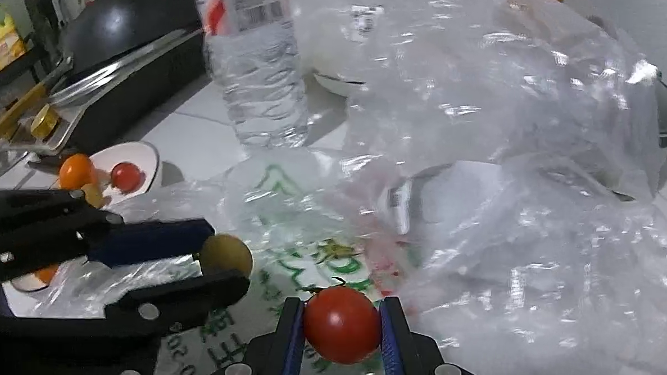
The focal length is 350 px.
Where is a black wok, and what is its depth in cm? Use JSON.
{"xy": [132, 17], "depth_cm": 36.5}
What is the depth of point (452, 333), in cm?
14.4
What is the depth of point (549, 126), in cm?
10.7
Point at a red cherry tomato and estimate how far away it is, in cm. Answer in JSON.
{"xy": [341, 325], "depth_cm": 10.8}
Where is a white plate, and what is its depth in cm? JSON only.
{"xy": [144, 154], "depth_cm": 27.2}
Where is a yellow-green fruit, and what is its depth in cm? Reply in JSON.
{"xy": [226, 254], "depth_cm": 14.7}
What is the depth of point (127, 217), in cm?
17.6
